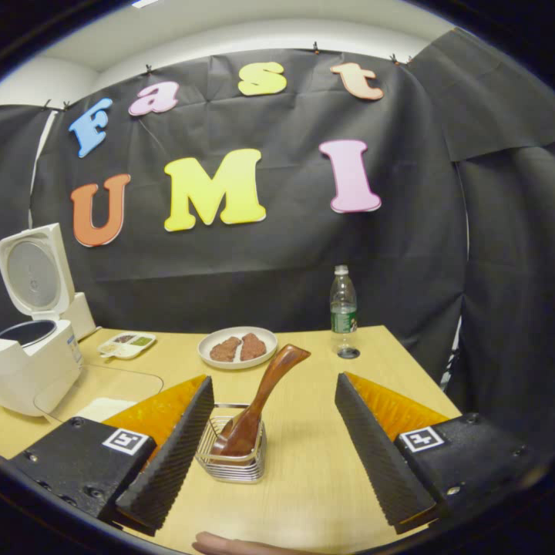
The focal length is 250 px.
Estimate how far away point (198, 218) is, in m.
0.757
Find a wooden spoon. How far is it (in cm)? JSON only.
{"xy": [240, 432], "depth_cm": 20.3}
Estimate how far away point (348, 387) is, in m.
0.125
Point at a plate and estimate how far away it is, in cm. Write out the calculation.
Position in the image: (223, 334)
Endpoints: (198, 353), (277, 342)
Size in pixels = √((277 − 198)² + (353 − 342)²) = 80 px
True size ≈ 19.9 cm
Depth = focal length × true size / size in pixels = 250 × 19.9 / 80 = 62.2 cm
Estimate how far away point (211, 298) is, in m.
0.791
